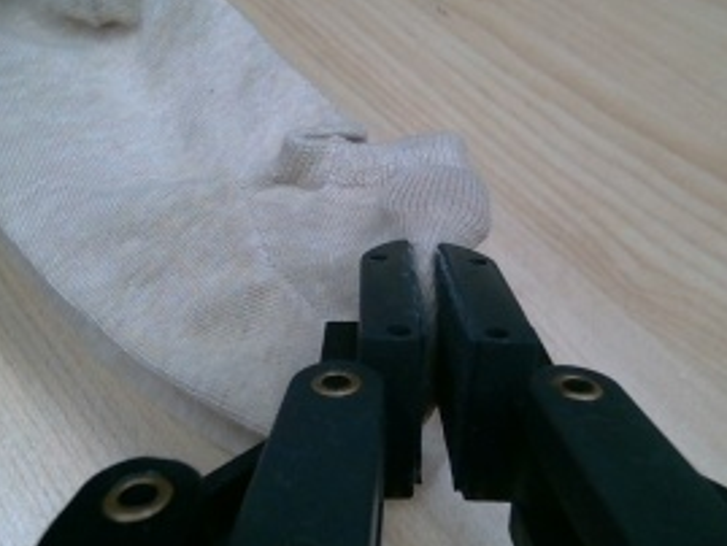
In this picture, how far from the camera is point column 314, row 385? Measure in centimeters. 6.7 cm.
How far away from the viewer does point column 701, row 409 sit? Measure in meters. 0.146 m.
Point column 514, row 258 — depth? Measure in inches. 6.6 in.
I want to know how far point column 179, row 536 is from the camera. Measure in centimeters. 5.4 cm.
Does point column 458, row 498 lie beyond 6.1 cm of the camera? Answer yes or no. Yes.
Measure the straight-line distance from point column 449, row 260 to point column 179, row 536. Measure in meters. 0.055 m.
